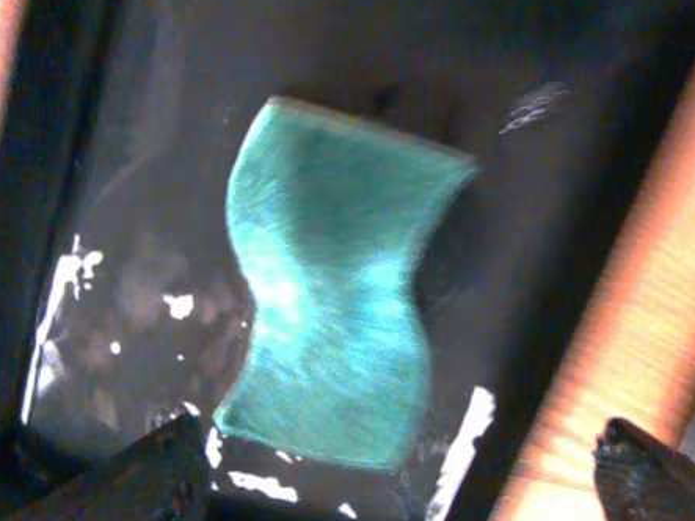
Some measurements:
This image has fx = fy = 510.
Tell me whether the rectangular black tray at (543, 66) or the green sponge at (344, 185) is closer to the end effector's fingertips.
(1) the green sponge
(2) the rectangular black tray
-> (1)
